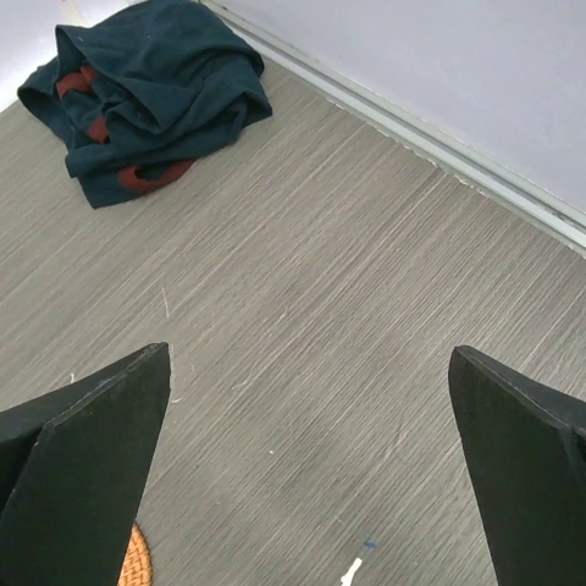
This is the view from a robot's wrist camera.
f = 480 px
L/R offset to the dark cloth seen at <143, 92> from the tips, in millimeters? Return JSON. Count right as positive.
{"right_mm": -134}
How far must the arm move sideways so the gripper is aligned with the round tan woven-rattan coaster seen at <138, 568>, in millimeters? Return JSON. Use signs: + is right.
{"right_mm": -111}
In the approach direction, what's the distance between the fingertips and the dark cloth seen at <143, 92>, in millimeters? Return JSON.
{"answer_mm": 286}
